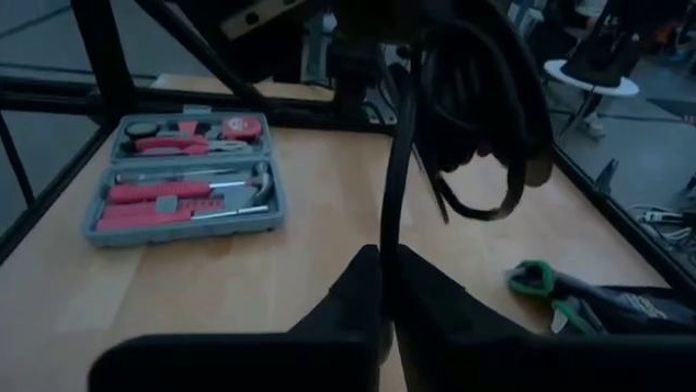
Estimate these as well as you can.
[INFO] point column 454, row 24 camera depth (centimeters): 11.9
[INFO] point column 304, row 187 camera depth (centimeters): 48.4
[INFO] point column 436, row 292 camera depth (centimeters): 7.3
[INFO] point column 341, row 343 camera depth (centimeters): 3.5
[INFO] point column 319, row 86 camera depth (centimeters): 74.4
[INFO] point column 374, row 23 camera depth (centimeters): 16.7
